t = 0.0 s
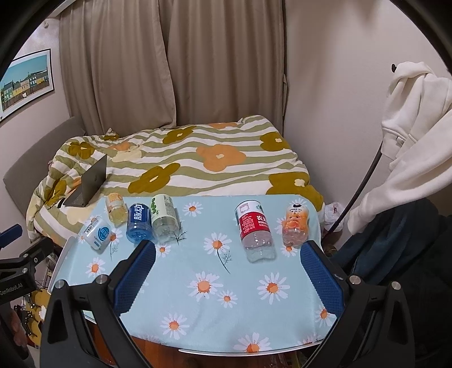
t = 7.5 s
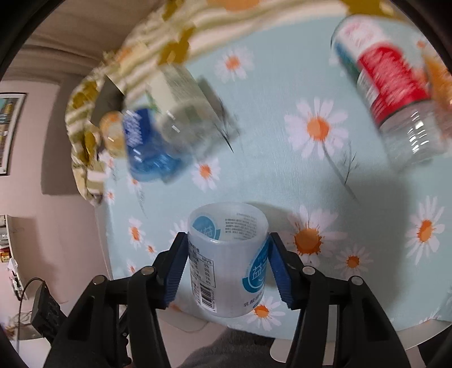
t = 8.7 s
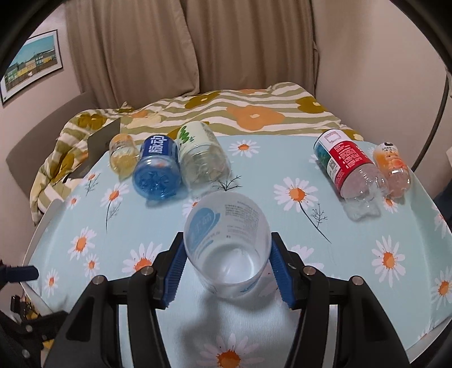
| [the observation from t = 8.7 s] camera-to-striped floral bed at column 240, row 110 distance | 83.5 centimeters |
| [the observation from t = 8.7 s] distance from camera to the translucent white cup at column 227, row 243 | 13.2 centimeters |
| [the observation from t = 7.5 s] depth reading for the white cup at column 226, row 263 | 10.1 centimeters |
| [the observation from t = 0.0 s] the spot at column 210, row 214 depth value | 44.6 centimeters |
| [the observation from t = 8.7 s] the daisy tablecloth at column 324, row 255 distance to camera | 15.3 centimeters |
